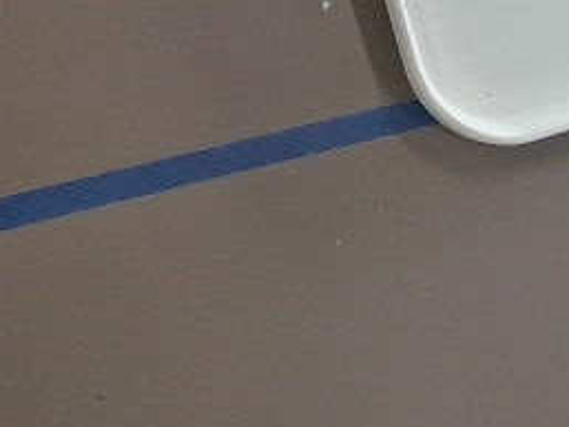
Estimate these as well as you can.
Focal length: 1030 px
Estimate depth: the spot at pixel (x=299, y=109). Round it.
around 0.33 meters

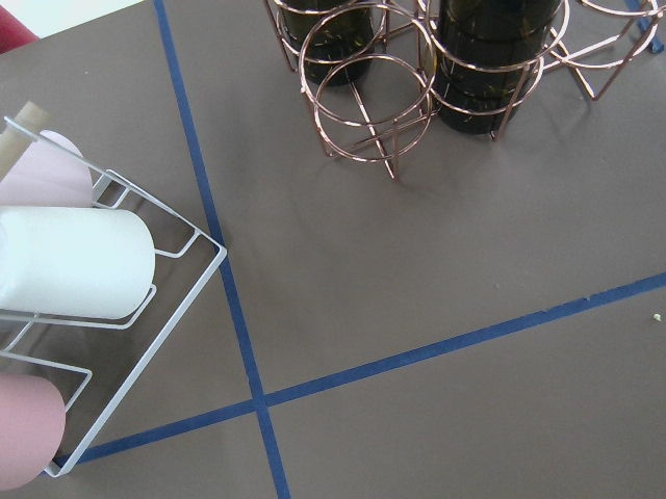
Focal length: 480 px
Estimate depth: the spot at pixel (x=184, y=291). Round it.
around 0.40 meters

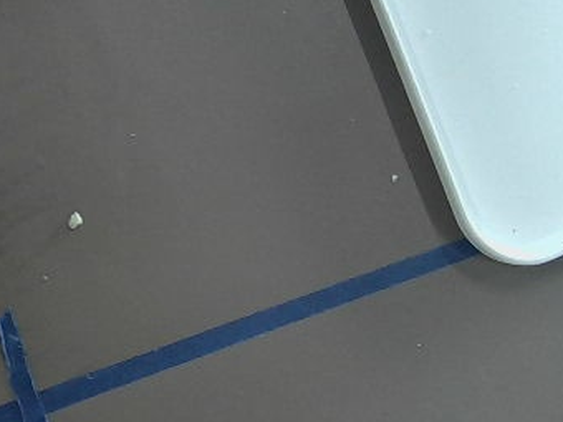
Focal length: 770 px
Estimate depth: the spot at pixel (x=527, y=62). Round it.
around 0.39 meters

